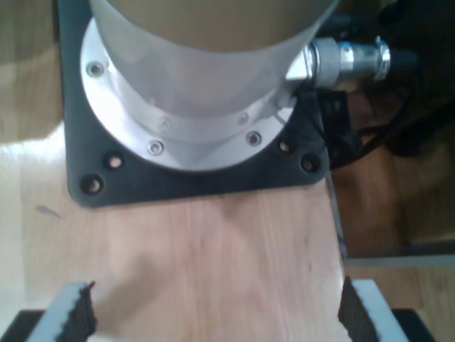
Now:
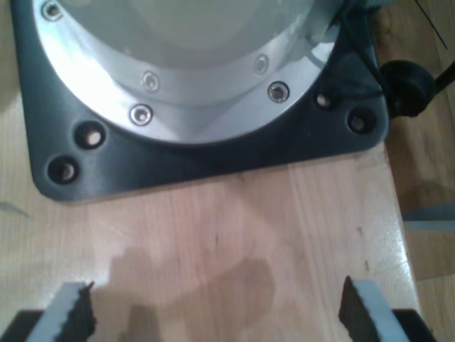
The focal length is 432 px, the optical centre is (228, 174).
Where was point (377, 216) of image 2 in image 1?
[319, 232]
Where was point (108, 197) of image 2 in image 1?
[122, 207]
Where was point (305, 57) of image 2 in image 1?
[272, 116]
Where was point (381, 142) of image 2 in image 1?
[323, 179]
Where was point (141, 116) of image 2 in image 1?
[155, 149]
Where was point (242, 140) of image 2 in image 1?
[227, 169]
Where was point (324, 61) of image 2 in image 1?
[286, 120]
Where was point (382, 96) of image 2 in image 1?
[325, 147]
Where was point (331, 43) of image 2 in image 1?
[291, 108]
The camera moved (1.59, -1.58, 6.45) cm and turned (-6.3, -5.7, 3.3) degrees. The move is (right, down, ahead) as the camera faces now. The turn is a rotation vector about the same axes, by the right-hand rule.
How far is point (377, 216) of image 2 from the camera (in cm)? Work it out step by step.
Same point in image 1: (319, 232)
Lens distortion: small
With the camera's turn undone = (319, 232) rotated by (6.3, 5.7, -3.3) degrees = (366, 178)
Shift in y = 178 - 216 = -38 px
Pixels from centre = 178 - 174 = 4 px
Depth = (focal length * move down - pixels from centre * move ahead) / shift = (432 * (-1.58) - 4 * 6.45) / (-38) = (-682.56 - 25.8) / (-38) = -708.36 / (-38) = 18.6 cm
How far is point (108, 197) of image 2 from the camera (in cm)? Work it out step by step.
Same point in image 1: (122, 207)
Lens distortion: small
With the camera's turn undone = (122, 207) rotated by (6.3, 5.7, -3.3) degrees = (168, 164)
Shift in x = 168 - 108 = 60 px
Pixels from centre = 168 - 228 = -60 px
Depth = (focal length * move right - pixels from centre * move ahead) / shift = (432 * 1.59 - (-60) * 6.45) / 60 = (686.88 - (-387)) / 60 = 1073.88 / 60 = 17.9 cm
